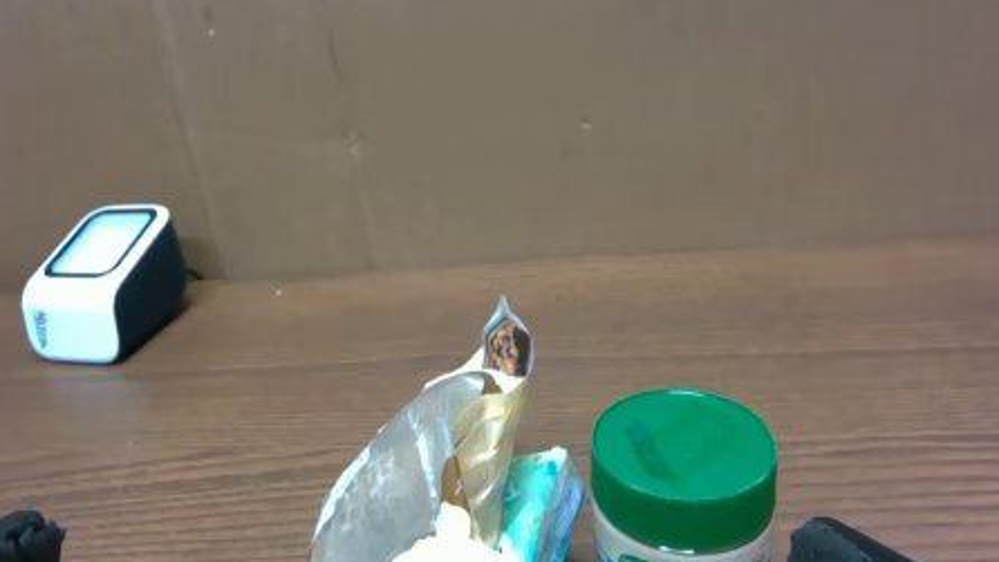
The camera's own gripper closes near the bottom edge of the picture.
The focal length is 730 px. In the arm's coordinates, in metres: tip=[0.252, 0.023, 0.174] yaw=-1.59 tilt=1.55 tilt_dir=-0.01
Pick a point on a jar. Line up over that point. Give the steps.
Jar: pixel (684, 446)
Where the gripper would land: below the image
Gap right in the image ≈ 0.074 m
Gap up in the image ≈ 0.141 m
Image right, in the arm's axes = (cos(yaw), sin(yaw)) = (cos(-1.59), sin(-1.59)) = (-0.019, -1.000)
Image up, in the arm's axes = (-sin(yaw), cos(yaw)) = (1.000, -0.019)
Move = gap right * image right + gap up * image up = 0.074 * (-0.019, -1.000) + 0.141 * (1.000, -0.019) = (0.140, -0.077) m
New position = tip + move = (0.252, 0.023) + (0.140, -0.077) = (0.392, -0.054) m
Length of the move = sqrt(0.140^2 + (-0.077)^2) = 0.160 m
Lined up before the move (within 0.02 m)? 0.160 >= 0.02, so no
